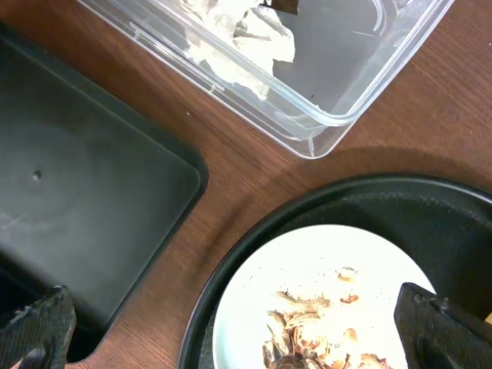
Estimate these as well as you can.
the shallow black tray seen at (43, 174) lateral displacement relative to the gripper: Left: 0.17 m
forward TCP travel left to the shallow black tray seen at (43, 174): 0.19 m
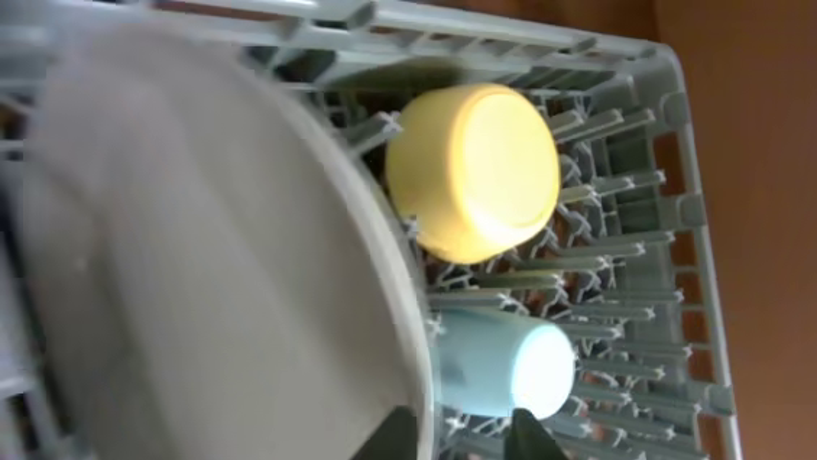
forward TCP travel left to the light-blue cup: 0.14 m
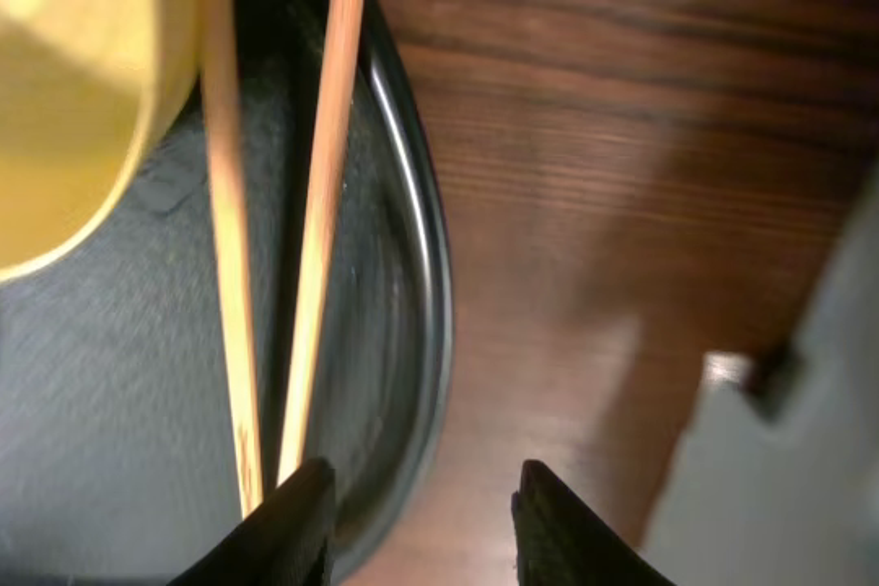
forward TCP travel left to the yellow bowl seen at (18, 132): 0.06 m
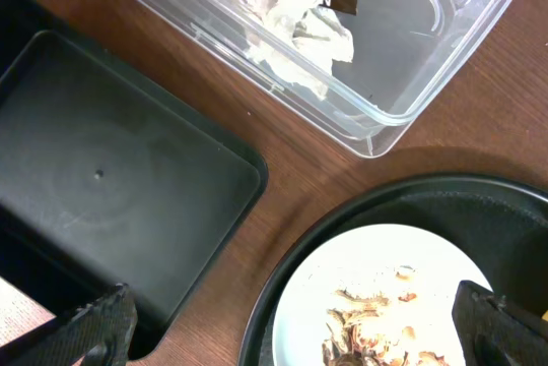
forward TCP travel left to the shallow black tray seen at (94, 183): 0.19 m
